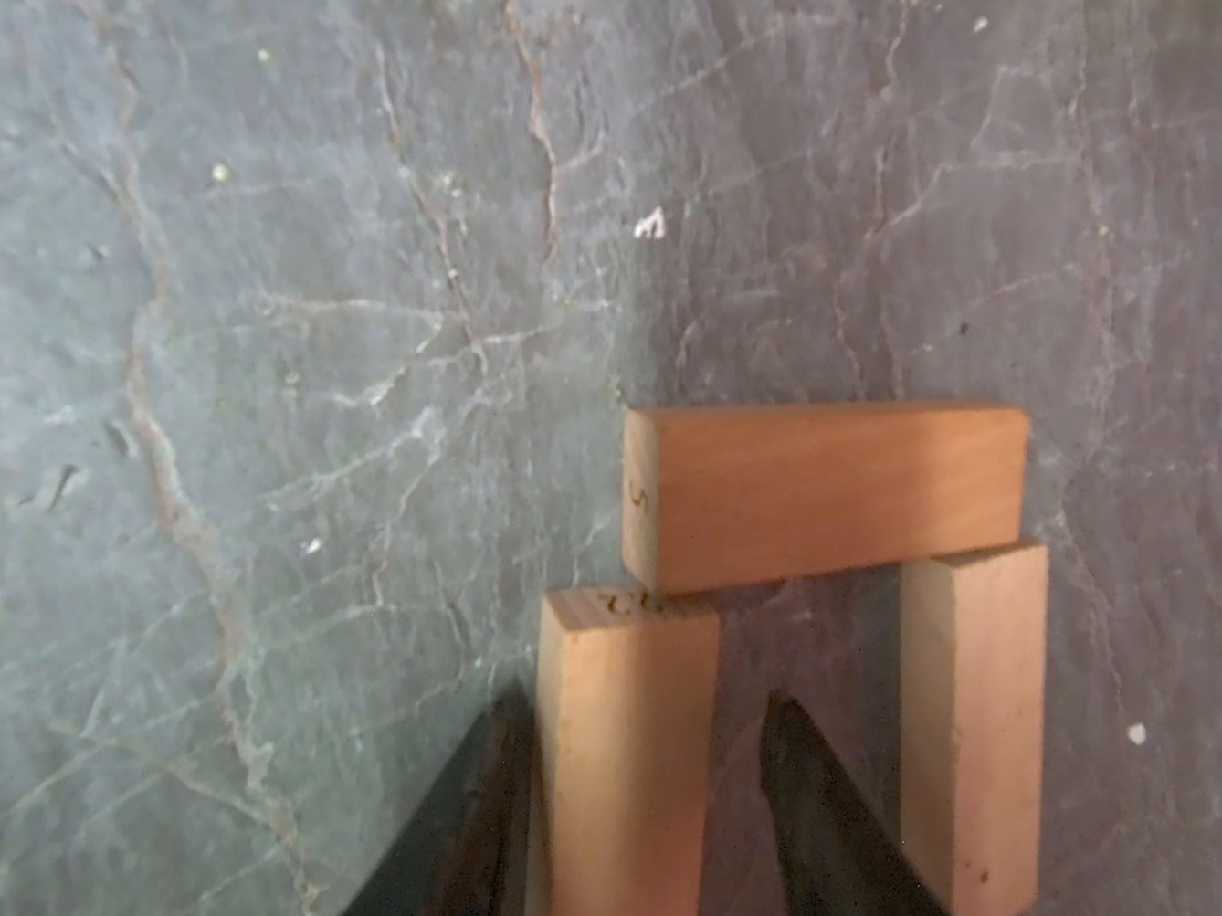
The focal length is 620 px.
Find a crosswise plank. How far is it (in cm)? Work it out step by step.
Position in the image: (824, 487)
Opposite edges: (822, 404), (828, 572)
Size in pixels = √((828 - 822)² + (572 - 404)²) = 168 px
Actual size ≈ 2.6 cm
Distance = focal length · actual size / size in pixels = 620 · 2.6 / 168 = 9.6 cm
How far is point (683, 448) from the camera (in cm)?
9.1
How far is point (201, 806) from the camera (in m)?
0.085
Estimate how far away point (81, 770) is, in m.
0.079
